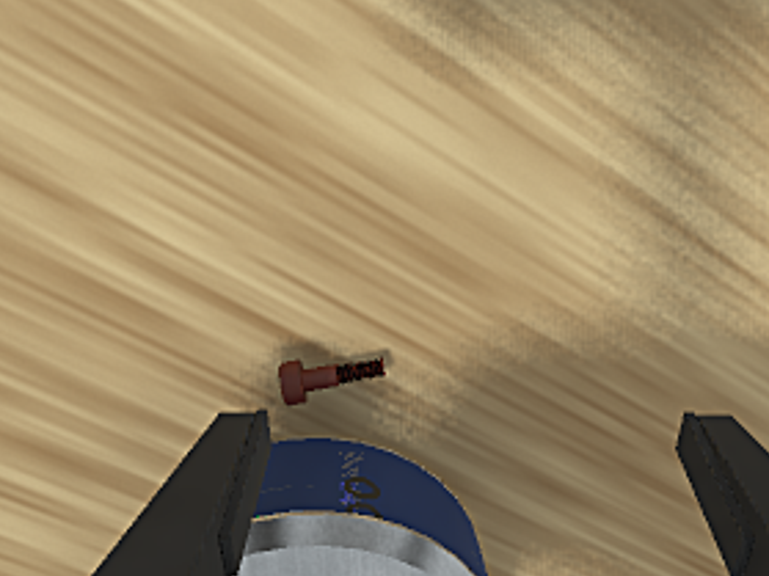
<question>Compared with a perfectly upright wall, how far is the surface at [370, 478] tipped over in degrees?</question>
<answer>0</answer>
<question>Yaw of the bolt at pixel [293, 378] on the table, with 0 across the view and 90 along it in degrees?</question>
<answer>9</answer>
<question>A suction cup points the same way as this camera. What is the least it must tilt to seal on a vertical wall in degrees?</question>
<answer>68</answer>
